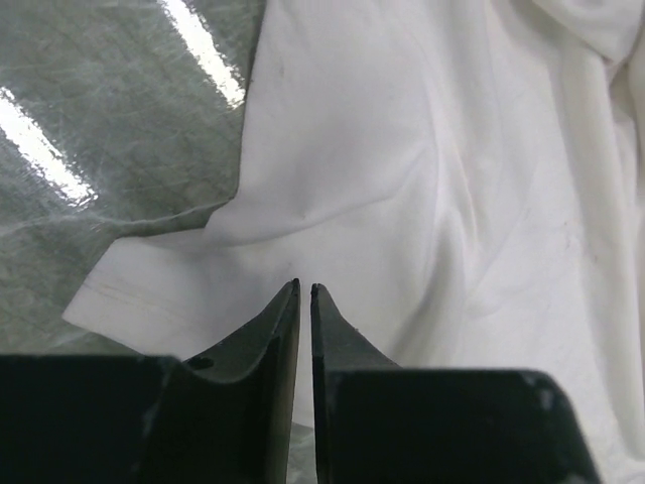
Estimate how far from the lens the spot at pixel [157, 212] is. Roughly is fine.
6in
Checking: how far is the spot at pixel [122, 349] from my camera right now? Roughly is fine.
6in
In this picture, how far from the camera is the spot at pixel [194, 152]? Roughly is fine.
6in
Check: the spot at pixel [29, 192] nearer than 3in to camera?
no
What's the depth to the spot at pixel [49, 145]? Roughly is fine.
5in
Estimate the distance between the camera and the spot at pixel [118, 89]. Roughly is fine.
5in
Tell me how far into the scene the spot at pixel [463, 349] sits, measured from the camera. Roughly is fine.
9in
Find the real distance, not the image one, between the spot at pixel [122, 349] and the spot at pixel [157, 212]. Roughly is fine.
2in
